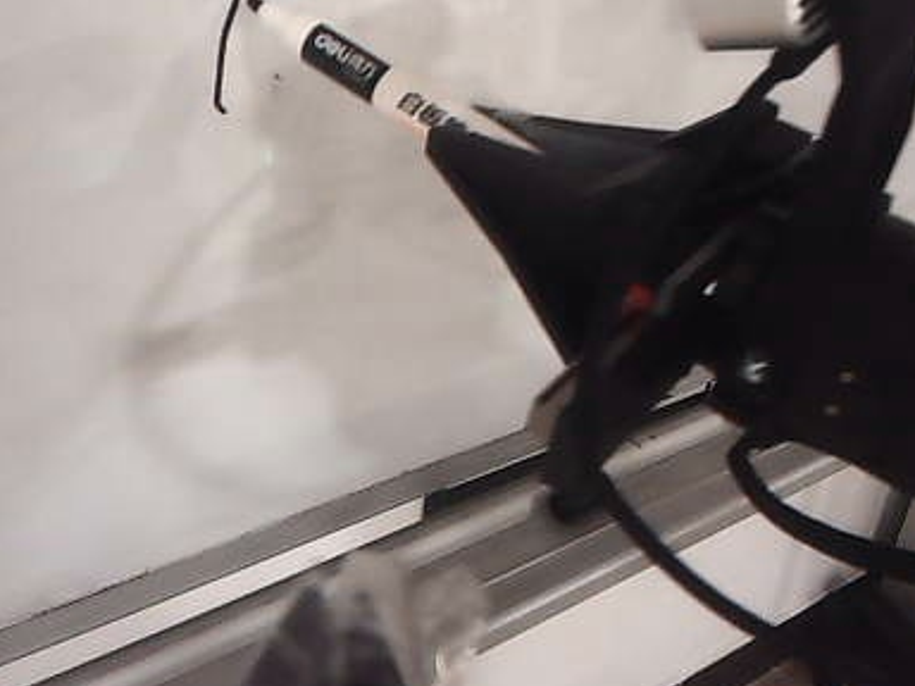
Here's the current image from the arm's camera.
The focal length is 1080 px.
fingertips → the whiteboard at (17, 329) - 28.2 centimeters
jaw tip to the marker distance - 23.5 centimeters
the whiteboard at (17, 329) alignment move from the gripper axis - 12.6 centimeters to the left / 12.8 centimeters down
